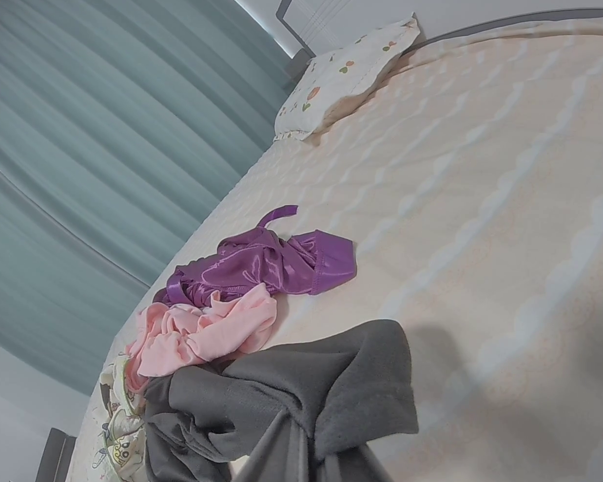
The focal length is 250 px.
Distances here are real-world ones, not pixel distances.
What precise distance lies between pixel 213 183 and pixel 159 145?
40.0 cm

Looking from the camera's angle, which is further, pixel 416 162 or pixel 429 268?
pixel 416 162

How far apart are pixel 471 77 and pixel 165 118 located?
1509 millimetres

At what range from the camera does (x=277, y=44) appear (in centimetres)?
133.7

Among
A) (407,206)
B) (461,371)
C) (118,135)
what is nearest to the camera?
(461,371)

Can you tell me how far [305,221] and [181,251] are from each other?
3.376ft

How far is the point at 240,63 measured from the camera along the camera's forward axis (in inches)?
52.30

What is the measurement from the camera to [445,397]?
0.108 meters

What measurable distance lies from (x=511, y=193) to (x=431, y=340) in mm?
130

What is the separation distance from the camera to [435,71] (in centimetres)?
43.3

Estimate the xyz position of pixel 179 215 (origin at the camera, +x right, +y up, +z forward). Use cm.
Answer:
(-77.8, 17.8, 152.9)

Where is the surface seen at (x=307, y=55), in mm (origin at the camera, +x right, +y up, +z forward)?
(29, 932, 1133)

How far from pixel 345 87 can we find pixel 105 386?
2.554 feet

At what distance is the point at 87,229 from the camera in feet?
4.474

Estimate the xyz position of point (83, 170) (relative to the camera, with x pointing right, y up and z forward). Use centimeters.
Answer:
(-132.2, 47.5, 124.2)

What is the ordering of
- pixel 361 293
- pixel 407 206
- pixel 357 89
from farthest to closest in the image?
pixel 357 89 → pixel 407 206 → pixel 361 293

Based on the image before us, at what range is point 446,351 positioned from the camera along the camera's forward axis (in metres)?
0.126

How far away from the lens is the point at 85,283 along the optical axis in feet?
4.841

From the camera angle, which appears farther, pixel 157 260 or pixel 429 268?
pixel 157 260

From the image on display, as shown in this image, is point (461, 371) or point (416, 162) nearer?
point (461, 371)

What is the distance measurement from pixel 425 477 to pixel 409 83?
24.73 inches

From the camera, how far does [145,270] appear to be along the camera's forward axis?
1.578 m

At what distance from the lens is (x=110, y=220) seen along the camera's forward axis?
4.595 feet
